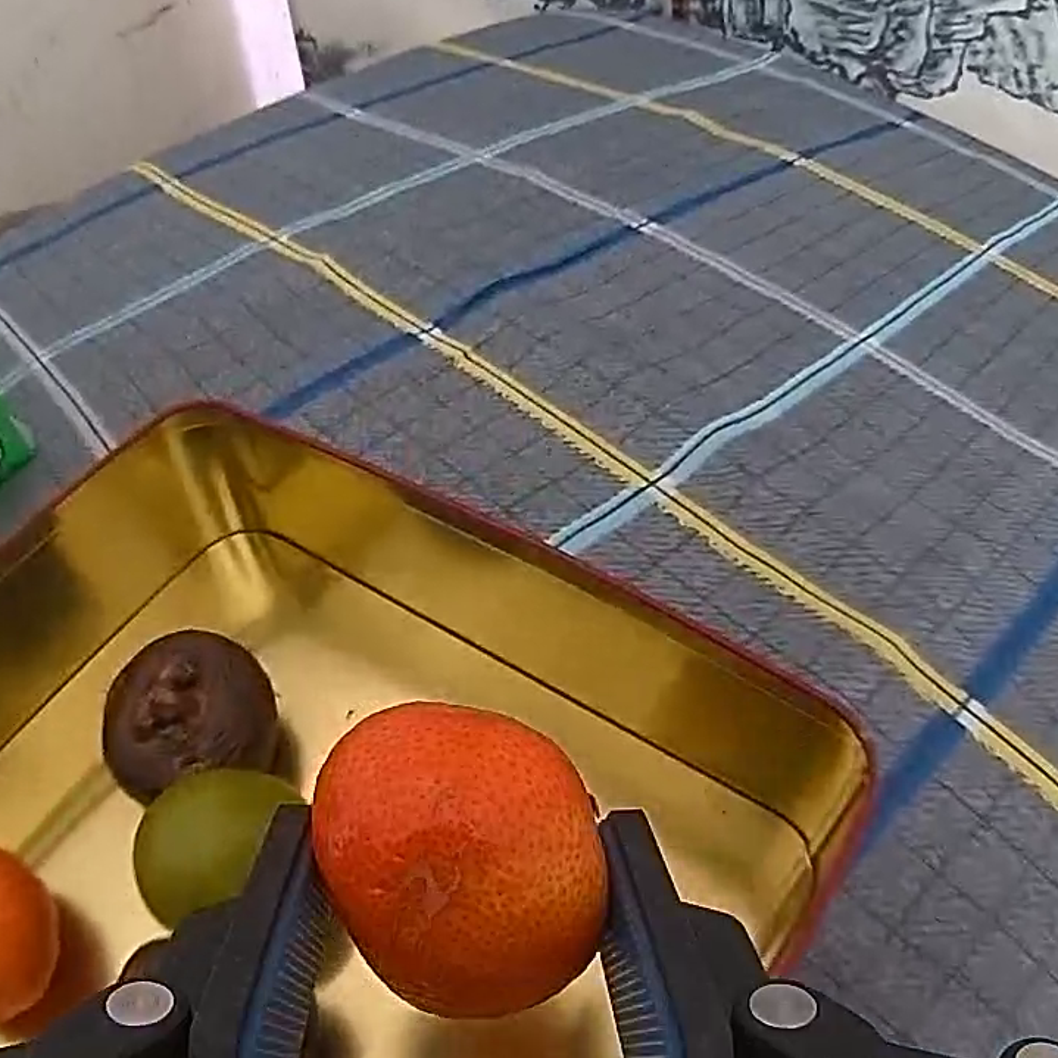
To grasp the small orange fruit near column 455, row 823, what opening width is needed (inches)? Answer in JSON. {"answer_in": 1.3}
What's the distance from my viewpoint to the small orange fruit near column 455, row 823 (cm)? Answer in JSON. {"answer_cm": 9.8}
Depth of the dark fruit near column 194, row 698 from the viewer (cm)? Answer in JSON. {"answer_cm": 18.2}
